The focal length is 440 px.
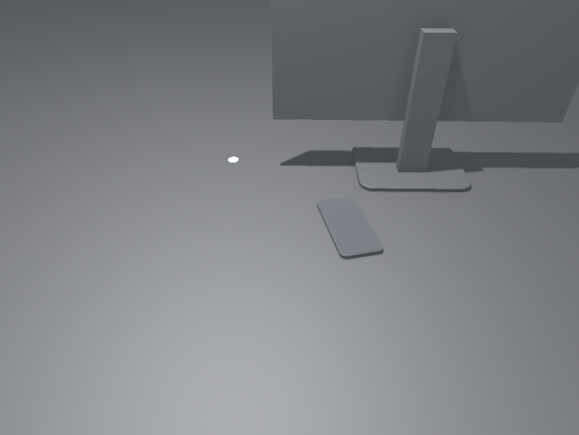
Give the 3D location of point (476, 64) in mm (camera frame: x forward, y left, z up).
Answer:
(774, -331, 271)

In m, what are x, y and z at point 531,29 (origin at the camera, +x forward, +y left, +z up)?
(0.736, -0.408, 0.318)

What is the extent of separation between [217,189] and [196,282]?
0.244m

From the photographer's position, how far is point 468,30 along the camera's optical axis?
738 millimetres

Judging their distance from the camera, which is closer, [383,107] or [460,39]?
[460,39]

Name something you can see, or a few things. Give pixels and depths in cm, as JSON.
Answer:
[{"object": "monitor", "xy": [433, 48], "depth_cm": 73.1}, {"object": "phone", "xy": [349, 228], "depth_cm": 74.7}]

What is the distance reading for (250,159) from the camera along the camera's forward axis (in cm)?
93.7

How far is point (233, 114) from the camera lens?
1108 millimetres

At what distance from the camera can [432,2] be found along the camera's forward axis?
2.334 feet

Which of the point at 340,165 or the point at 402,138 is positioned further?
the point at 340,165

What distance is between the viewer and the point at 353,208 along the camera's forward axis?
0.790 meters

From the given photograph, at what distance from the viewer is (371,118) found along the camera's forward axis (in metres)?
0.840

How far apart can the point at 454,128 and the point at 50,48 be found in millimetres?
1337

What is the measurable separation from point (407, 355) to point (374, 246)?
197mm

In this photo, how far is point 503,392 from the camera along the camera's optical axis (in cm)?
52.4

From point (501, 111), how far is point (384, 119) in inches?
8.70

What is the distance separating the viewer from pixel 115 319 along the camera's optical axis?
1.982 ft
